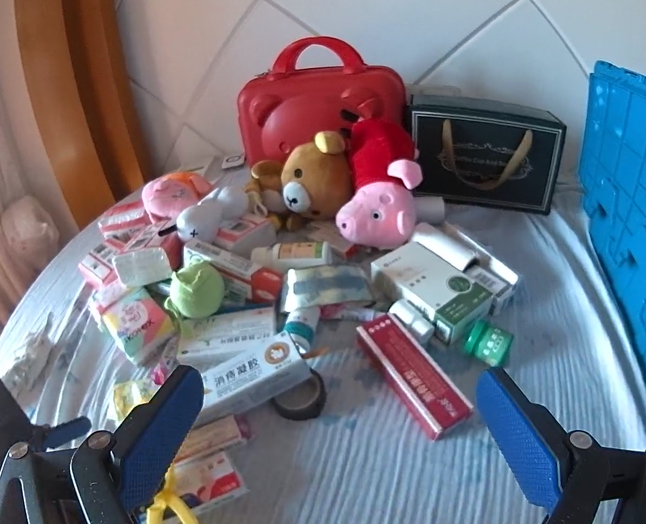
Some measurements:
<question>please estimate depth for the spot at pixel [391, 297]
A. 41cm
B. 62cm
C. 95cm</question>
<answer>A.</answer>
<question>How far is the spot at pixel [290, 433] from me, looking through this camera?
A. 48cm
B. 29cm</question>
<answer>B.</answer>
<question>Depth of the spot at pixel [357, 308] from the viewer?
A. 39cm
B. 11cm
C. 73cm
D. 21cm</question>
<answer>A.</answer>
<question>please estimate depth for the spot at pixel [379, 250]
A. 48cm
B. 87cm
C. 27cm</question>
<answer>A.</answer>
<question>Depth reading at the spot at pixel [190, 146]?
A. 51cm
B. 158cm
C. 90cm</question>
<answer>C.</answer>
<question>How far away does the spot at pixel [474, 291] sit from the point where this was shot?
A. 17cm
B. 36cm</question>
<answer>B.</answer>
